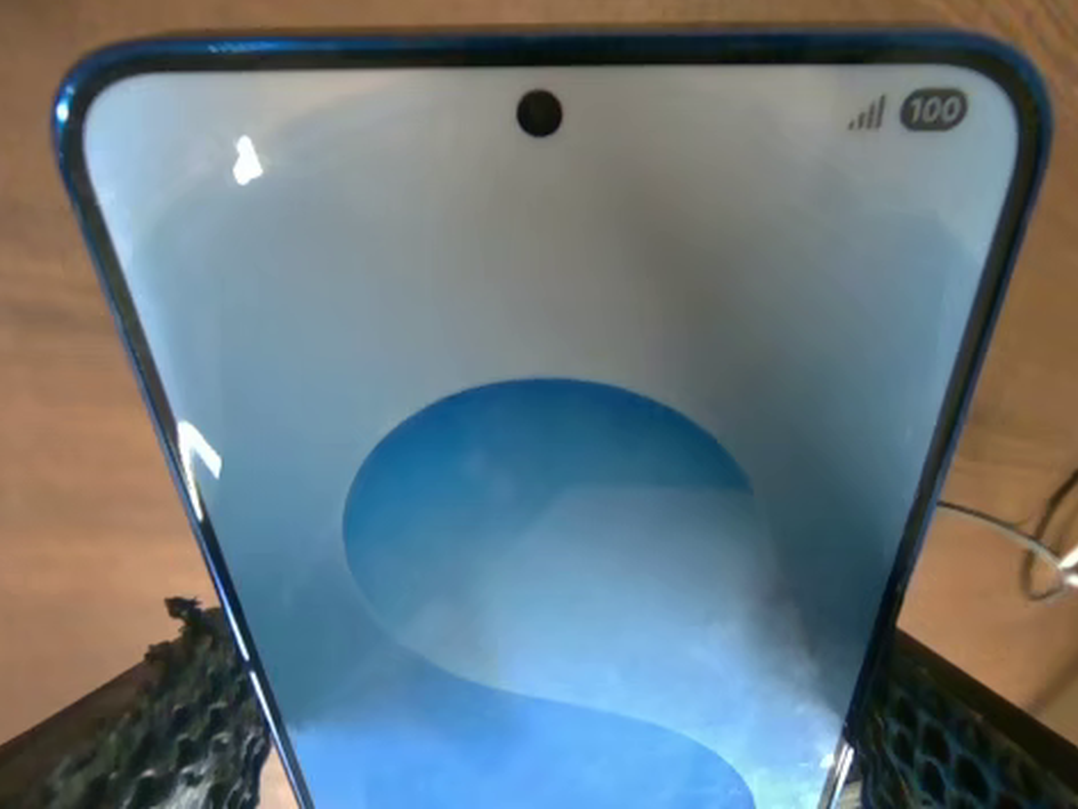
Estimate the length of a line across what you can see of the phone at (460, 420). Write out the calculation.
Real span ≈ 7.6 cm
Edge pixels: (156, 420), (960, 420)
Span in the image = 960 - 156 = 804 px
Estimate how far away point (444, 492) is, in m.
0.074
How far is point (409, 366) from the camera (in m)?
0.067
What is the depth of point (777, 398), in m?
0.069
